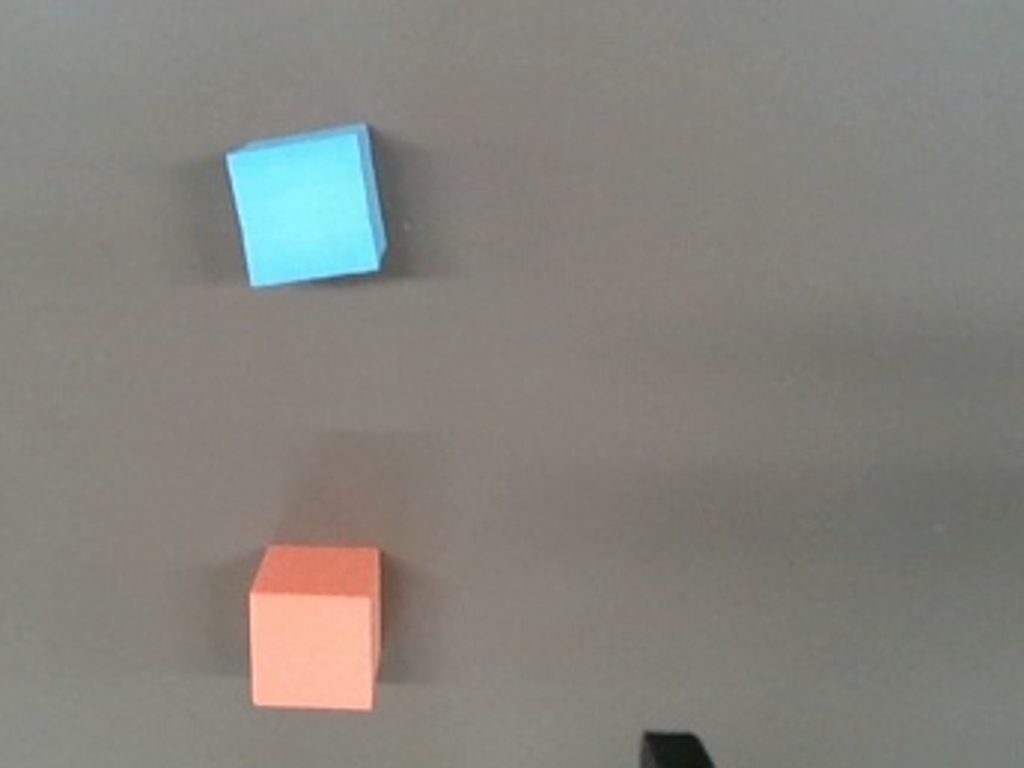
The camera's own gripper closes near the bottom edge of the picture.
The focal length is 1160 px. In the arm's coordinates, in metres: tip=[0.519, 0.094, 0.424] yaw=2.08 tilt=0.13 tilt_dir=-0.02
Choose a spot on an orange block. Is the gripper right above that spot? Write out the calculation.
Orange block: at (317, 593)
Going straight down, the gripper lands at: (415, 262)
Gap right in the picture ≈ -0.048 m
Gap up in the picture ≈ -0.159 m
Picture right, in the arm's axes = (cos(yaw), sin(yaw)) = (cos(2.08), sin(2.08)) = (-0.487, 0.873)
Picture up, in the arm's axes = (-sin(yaw), cos(yaw)) = (-0.873, -0.487)
Move = gap right * picture right + gap up * picture up = -0.048 * (-0.487, 0.873) + (-0.159) * (-0.873, -0.487) = (0.162, 0.036) m
Goal = tip + move = (0.519, 0.094) + (0.162, 0.036) = (0.681, 0.130) m
Length of the move = sqrt(0.162^2 + 0.036^2) = 0.166 m
Lined up (within 0.02 m)? 0.166 >= 0.02, so no
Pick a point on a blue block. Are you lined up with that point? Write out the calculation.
Blue block: at (305, 186)
Going straight down, the gripper lands at: (415, 262)
Gap right in the picture ≈ -0.049 m
Gap up in the picture ≈ 0.044 m
Picture right, in the arm's axes = (cos(yaw), sin(yaw)) = (cos(2.08), sin(2.08)) = (-0.487, 0.873)
Picture up, in the arm's axes = (-sin(yaw), cos(yaw)) = (-0.873, -0.487)
Move = gap right * picture right + gap up * picture up = -0.049 * (-0.487, 0.873) + 0.044 * (-0.873, -0.487) = (-0.015, -0.064) m
Goal = tip + move = (0.519, 0.094) + (-0.015, -0.064) = (0.504, 0.030) m
Length of the move = sqrt((-0.015)^2 + (-0.064)^2) = 0.066 m
Lined up (within 0.02 m)? 0.066 >= 0.02, so no
